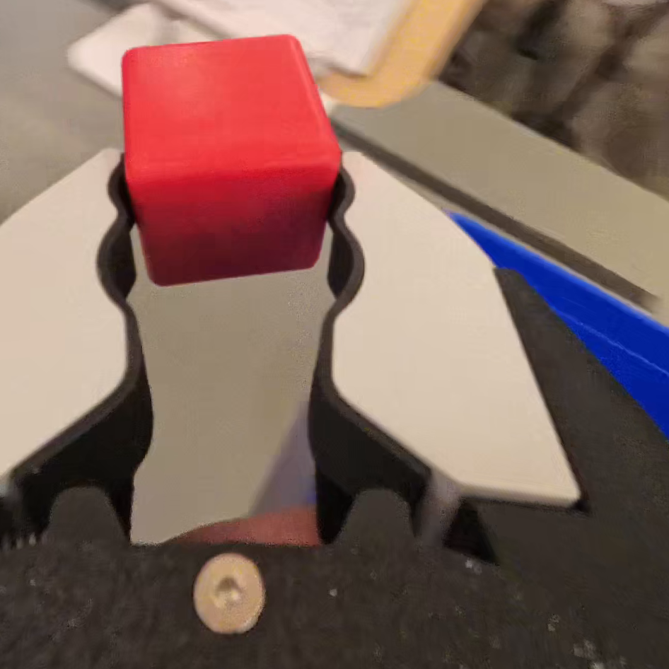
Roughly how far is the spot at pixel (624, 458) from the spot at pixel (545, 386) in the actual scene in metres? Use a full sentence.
From the spot at pixel (624, 458) to the spot at pixel (545, 386) it is 0.011 m.
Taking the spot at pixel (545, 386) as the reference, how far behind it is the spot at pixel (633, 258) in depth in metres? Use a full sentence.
How much farther the spot at pixel (633, 258) is than the spot at pixel (545, 386) from the camera: 0.506 m.
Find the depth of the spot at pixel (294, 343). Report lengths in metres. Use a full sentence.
From the lens, the spot at pixel (294, 343) is about 0.405 m away.
